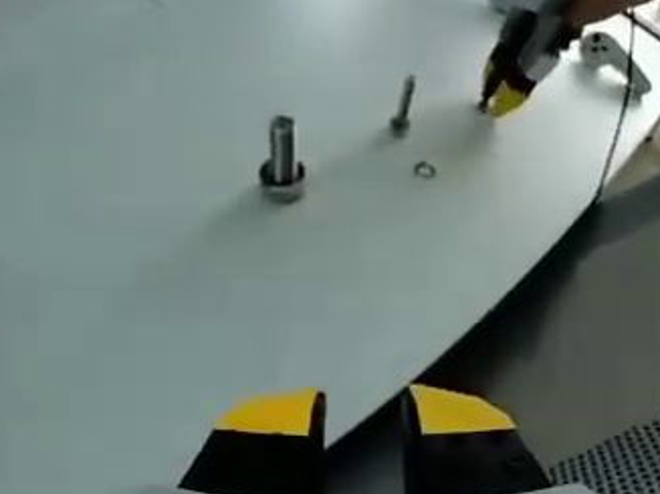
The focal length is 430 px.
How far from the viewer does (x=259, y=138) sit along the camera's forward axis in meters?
0.372

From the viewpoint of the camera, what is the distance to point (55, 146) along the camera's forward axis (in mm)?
352

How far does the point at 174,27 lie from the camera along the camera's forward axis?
482mm

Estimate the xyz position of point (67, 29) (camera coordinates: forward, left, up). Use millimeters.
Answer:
(481, 394, 304)

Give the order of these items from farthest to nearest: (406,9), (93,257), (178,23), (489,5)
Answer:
(489,5) > (406,9) > (178,23) > (93,257)

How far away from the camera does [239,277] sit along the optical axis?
29.4 centimetres

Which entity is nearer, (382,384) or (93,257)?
(382,384)

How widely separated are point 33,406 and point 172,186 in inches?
8.15

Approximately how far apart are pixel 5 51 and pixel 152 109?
0.353 metres

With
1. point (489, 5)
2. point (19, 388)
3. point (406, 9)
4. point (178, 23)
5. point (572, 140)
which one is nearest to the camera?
point (19, 388)

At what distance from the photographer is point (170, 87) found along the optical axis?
1.334 feet

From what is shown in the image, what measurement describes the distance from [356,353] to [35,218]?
0.938 feet

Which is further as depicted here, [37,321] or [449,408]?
[37,321]

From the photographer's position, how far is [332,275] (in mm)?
301

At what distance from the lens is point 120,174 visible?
0.337 metres

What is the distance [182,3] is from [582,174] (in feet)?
1.890

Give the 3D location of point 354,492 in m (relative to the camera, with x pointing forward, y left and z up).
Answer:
(0.224, -0.012, -0.147)

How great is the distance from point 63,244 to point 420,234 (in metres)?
0.285

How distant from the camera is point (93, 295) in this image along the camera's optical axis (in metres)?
0.275

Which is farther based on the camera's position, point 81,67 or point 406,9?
point 406,9

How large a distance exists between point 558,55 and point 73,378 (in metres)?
0.472

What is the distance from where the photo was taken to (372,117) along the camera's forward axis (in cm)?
39.9

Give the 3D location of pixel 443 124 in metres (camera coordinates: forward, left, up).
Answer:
(0.403, -0.112, 0.122)
